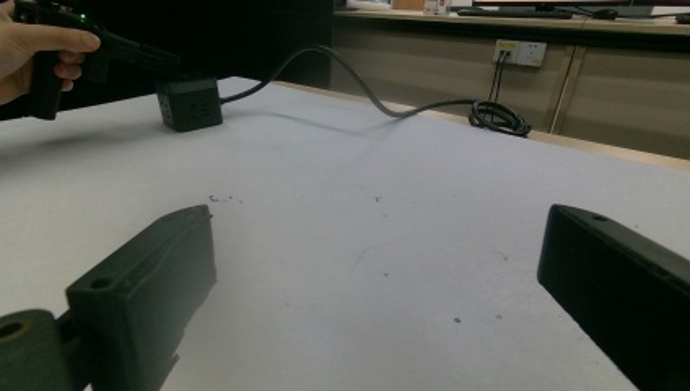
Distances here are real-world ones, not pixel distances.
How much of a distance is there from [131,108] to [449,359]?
52.5 cm

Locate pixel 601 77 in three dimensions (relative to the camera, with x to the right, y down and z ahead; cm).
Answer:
(88.4, -40.5, 120.7)

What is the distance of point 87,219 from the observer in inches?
10.09

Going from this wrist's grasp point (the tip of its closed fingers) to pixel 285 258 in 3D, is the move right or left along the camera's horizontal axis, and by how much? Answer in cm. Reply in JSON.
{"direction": "left", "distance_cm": 4.6}

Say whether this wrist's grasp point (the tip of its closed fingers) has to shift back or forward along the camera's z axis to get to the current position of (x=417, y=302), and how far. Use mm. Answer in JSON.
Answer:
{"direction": "forward", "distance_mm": 78}

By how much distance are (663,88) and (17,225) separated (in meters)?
1.574

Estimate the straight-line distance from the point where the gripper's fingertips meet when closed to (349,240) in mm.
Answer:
127

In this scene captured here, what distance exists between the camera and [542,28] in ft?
4.000

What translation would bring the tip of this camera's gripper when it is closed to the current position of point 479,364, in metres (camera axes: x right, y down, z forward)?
(0.052, 0.069, 0.045)

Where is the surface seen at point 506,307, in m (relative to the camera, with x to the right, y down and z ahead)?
(0.087, 0.060, 0.187)

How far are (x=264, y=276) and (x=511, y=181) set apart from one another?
23.0cm

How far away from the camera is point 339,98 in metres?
0.544

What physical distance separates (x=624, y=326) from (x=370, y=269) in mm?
148

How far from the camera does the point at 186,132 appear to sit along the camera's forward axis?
0.413 m

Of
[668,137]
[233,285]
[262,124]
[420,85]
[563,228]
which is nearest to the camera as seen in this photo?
[563,228]

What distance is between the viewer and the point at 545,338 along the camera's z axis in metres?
0.170

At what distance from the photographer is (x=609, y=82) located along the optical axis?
1.201 meters

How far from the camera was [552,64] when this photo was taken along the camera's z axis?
1261 millimetres

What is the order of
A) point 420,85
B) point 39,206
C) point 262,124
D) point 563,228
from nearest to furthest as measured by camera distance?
point 563,228, point 39,206, point 262,124, point 420,85

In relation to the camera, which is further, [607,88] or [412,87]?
[412,87]

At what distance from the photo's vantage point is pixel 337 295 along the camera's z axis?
0.193 meters

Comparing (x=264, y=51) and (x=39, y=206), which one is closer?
(x=39, y=206)

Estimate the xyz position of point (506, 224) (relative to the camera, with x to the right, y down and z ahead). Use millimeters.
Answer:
(118, 21, 256)

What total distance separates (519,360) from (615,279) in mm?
107

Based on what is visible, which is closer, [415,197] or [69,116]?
[415,197]

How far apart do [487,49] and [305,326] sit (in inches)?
57.08

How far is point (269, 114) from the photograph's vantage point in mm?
474
